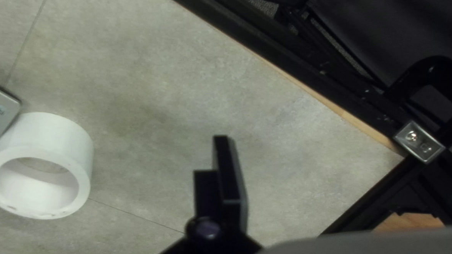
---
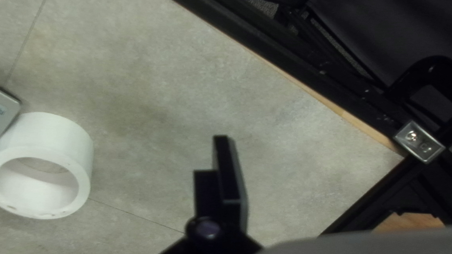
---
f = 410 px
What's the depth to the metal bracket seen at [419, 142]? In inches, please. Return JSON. {"value_in": 13.0}
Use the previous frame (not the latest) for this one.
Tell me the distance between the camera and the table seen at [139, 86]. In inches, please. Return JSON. {"value_in": 10.7}
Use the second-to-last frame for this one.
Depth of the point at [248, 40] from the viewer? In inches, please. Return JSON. {"value_in": 10.5}
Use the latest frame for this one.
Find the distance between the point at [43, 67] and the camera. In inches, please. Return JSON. {"value_in": 9.9}
